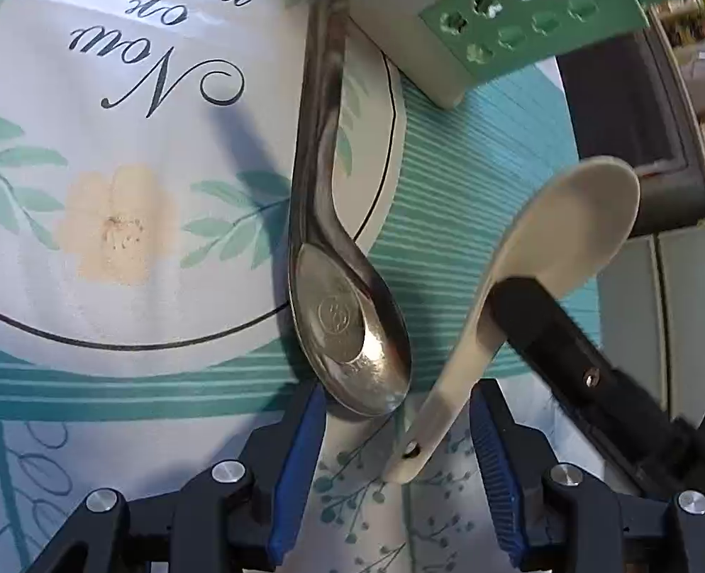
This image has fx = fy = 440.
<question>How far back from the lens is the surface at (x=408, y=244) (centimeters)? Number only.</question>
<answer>16.6</answer>
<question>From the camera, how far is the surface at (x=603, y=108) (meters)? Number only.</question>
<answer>0.585</answer>
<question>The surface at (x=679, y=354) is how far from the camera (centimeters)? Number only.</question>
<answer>50.0</answer>
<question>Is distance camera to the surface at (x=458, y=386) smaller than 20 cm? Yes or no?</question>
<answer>yes</answer>
